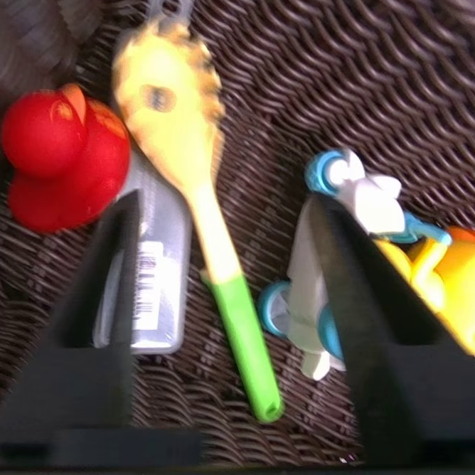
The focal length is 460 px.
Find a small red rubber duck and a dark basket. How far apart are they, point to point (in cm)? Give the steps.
Small red rubber duck: at (65, 145), depth ≈ 14.5 cm
Dark basket: at (382, 57), depth ≈ 16.4 cm
Gap across the image ≈ 11.4 cm
Depth gap = 16.4 − 14.5 = 1.9 cm
Distance = √(gap across the image² + depth gap²) = √(11.4² + 1.9²) = 11.6 cm
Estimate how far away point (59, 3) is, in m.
0.156
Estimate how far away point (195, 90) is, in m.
0.177
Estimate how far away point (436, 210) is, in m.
0.234
